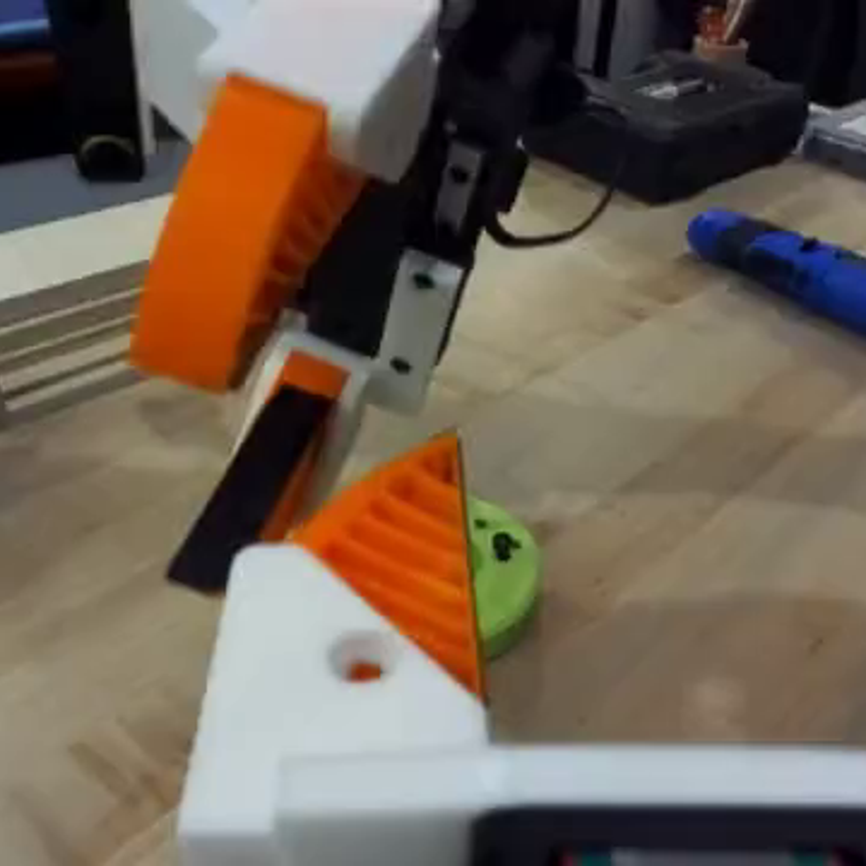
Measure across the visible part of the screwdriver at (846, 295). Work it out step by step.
Real size ≈ 4.4 cm
Endpoints: (837, 321), (861, 255)
Apparent size = √((861 − 837)² + (321 − 255)²) = 70 px
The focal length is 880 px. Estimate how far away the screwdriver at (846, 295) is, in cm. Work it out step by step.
Distance from the camera = focal length × real size ÷ apparent size = 880 × 4.4 ÷ 70 = 55.3 cm
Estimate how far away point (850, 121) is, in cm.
83.5
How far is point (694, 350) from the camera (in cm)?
55.5
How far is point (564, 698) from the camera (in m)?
0.34
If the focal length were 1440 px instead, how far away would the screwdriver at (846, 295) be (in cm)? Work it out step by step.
Distance from the camera = focal length × real size ÷ apparent size = 1440 × 4.4 ÷ 70 = 90.5 cm
